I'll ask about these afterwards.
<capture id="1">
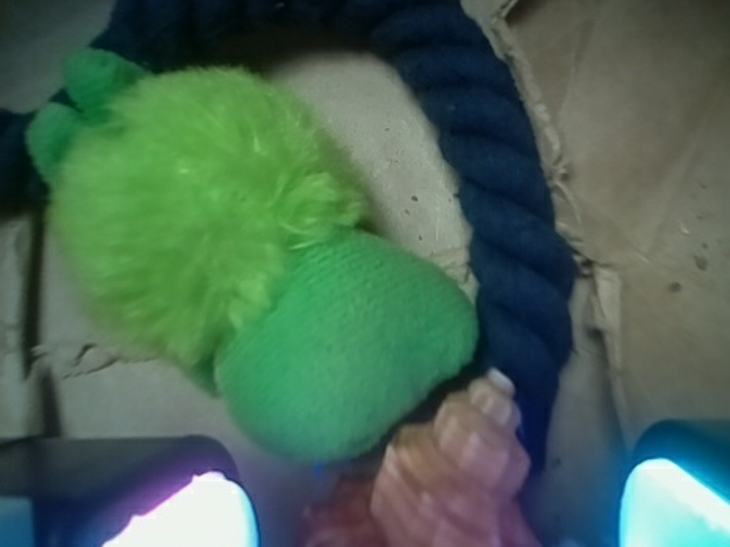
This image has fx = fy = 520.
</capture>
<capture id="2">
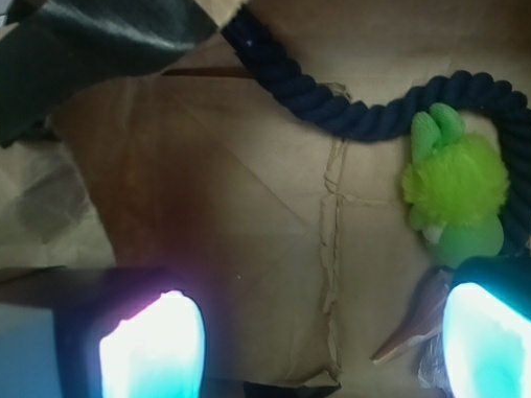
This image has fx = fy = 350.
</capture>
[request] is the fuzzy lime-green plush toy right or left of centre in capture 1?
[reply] left
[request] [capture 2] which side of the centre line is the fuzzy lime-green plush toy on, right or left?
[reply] right
